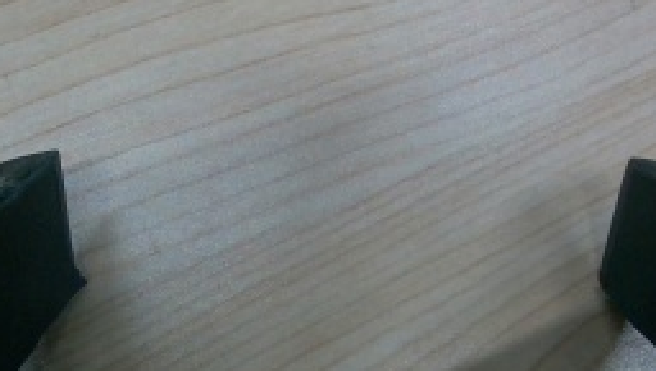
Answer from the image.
Query: In this picture, how far from the camera is the surface at (431, 310)? Give it in mm.
Result: around 97 mm
Query: What distance separates the surface at (257, 203) from the camera? Give it in mm.
Result: around 102 mm
Query: Using depth, how far is the surface at (623, 52) from the surface at (431, 310)? Give it in mm.
Result: around 71 mm
